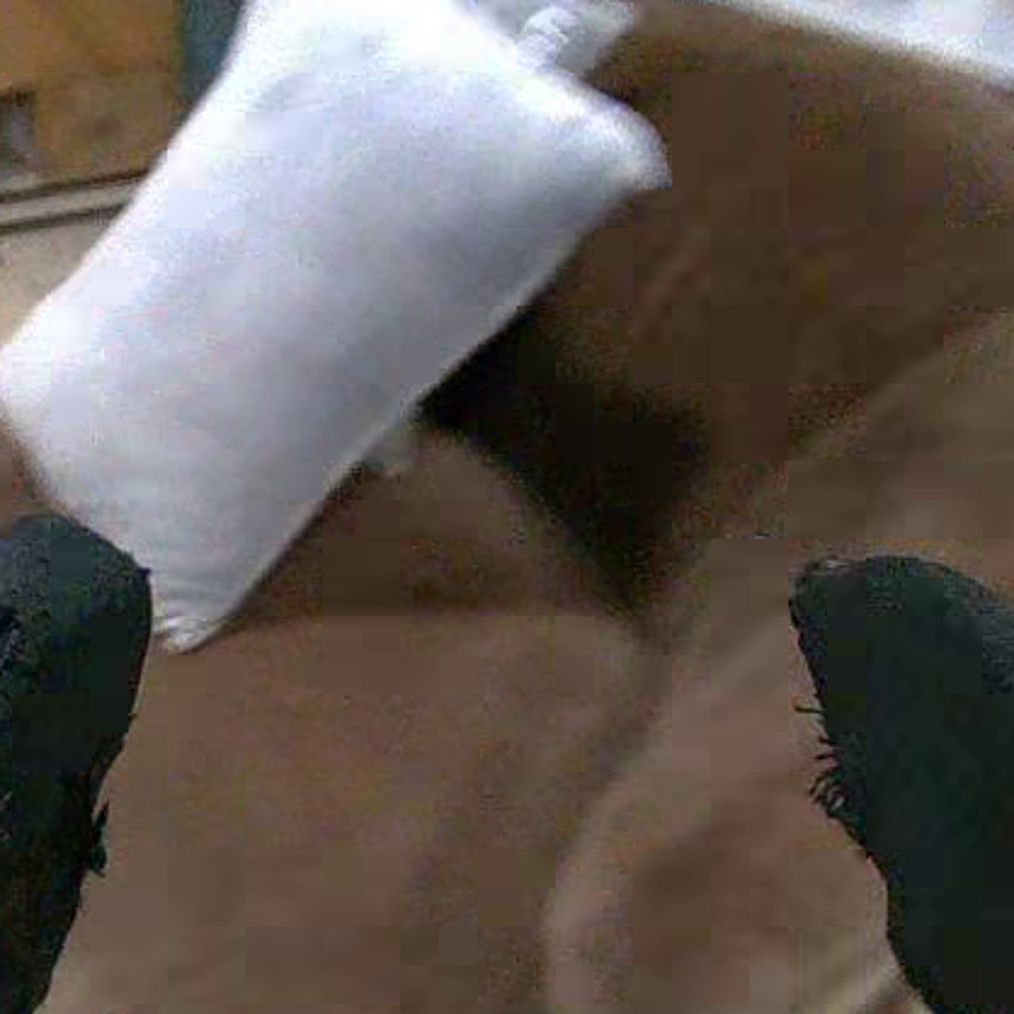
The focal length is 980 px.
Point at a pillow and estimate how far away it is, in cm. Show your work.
Position in the image: (377, 185)
Edge pixels: (58, 501), (516, 39)
Size in the image = sqrt((516 - 58)^2 + (501 - 39)^2) = 651 px
True size: about 38.7 cm
Depth = focal length * true size / size in the image = 980 * 38.7 / 651 = 58.3 cm
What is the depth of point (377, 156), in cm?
53.4
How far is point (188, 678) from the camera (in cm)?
60.8
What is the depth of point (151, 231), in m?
0.593
